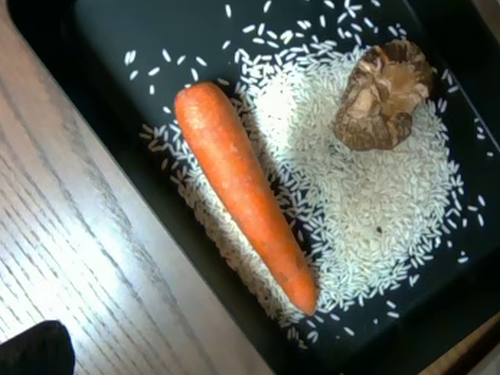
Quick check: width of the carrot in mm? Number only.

23

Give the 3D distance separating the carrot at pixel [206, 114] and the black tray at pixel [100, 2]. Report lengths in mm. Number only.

89

